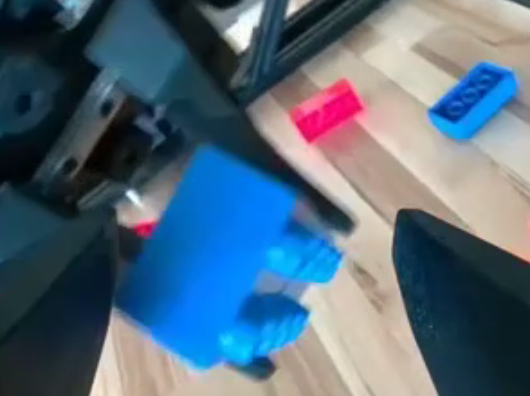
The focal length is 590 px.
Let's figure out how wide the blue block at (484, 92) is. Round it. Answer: around 4 centimetres
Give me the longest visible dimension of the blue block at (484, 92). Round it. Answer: around 7 centimetres
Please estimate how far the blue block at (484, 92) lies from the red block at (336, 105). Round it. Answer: around 13 centimetres
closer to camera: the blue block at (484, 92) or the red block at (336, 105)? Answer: the blue block
